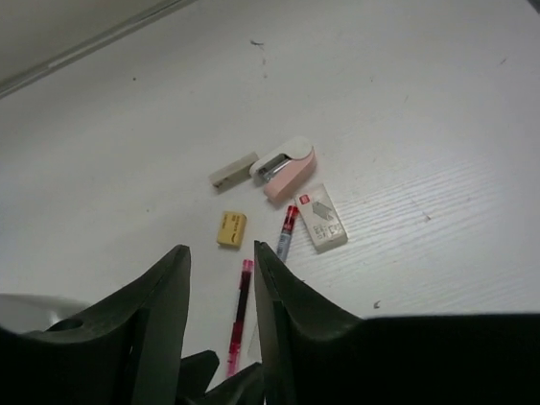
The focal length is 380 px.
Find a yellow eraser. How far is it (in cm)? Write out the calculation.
Pixel: (234, 221)
Opposite edges: (228, 245), (236, 212)
Apparent size = √((236 - 228)² + (245 - 212)²) = 34 px
Physical size ≈ 3.3 cm
Depth = focal length · physical size / apparent size = 380 · 3.3 / 34 = 36.9 cm
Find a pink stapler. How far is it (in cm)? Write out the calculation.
Pixel: (283, 170)
Opposite edges: (265, 185), (312, 150)
Apparent size = √((312 - 265)² + (185 - 150)²) = 59 px
Physical size ≈ 5.6 cm
Depth = focal length · physical size / apparent size = 380 · 5.6 / 59 = 36.1 cm
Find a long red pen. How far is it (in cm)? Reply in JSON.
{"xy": [240, 329], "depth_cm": 34.3}
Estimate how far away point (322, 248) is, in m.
0.349
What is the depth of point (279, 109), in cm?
41.5
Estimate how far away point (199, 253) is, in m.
0.385
